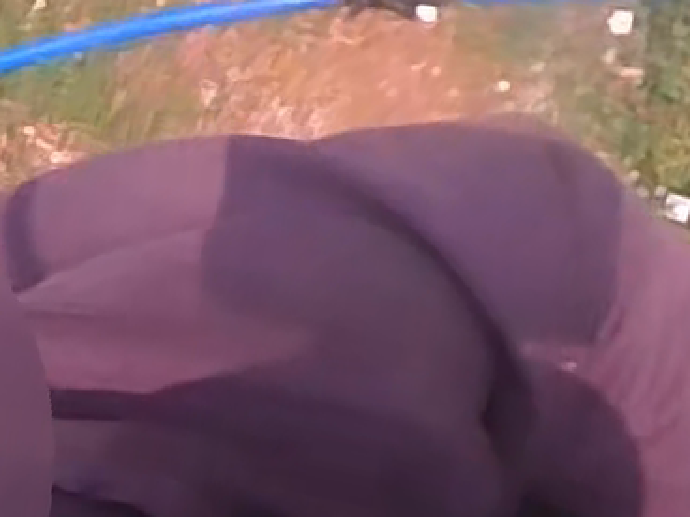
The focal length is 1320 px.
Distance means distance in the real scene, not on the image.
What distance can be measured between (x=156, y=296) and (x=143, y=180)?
0.058 metres

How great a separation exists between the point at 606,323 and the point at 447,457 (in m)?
0.080

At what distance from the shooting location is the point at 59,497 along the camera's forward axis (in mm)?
210

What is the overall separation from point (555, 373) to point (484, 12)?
1208mm

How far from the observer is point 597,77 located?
1.487 metres

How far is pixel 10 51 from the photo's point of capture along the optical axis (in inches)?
59.85

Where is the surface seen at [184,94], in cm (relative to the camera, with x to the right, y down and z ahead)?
(-18.6, -19.0, 151.6)

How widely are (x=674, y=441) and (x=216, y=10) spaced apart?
1201 millimetres

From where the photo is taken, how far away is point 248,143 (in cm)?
32.8

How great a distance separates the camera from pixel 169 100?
1.519 metres

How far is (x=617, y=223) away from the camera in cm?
36.8

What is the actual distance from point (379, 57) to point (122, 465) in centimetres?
129.5

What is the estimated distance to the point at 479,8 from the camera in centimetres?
150.1

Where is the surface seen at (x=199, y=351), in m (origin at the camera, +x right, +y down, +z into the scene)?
(-0.028, 0.018, 0.253)

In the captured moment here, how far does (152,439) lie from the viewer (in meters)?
0.219

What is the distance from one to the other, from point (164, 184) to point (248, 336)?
7.1 centimetres

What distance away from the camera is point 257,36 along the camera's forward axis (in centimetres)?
150.0

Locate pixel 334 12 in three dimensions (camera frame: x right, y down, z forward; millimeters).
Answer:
(-11, -280, 1490)
